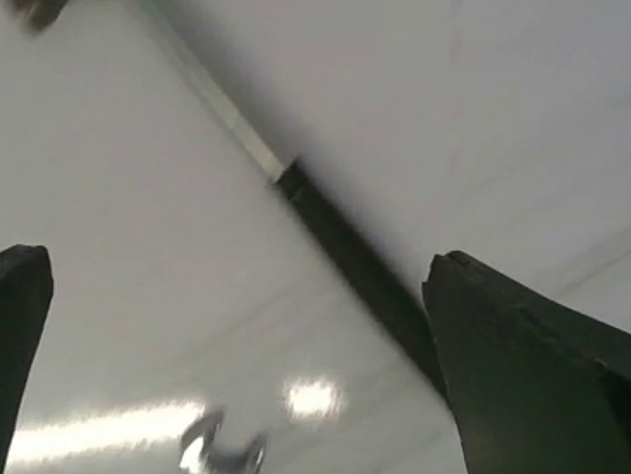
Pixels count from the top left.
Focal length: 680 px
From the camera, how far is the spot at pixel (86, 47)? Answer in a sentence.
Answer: In this image, the depth of the spot at pixel (86, 47) is roughly 232 mm.
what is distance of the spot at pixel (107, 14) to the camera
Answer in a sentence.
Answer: The camera sees the spot at pixel (107, 14) at a depth of 230 mm.
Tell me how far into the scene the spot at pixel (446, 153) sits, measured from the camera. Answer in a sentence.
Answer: The distance from the camera to the spot at pixel (446, 153) is 273 mm.
